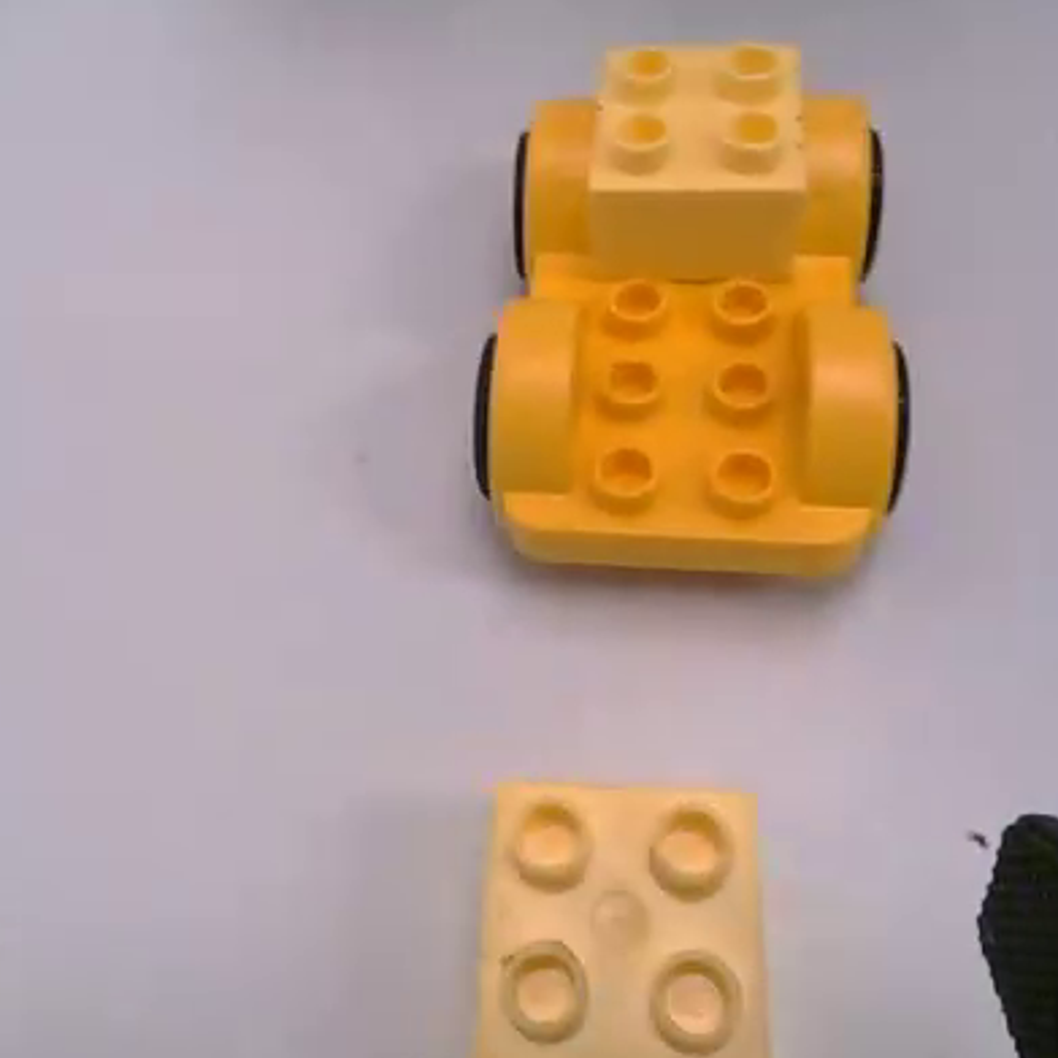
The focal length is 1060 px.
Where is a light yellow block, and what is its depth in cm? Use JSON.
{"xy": [621, 951], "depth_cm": 11.6}
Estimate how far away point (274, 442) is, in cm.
18.5
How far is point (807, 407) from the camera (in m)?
0.143
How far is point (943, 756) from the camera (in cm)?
14.4
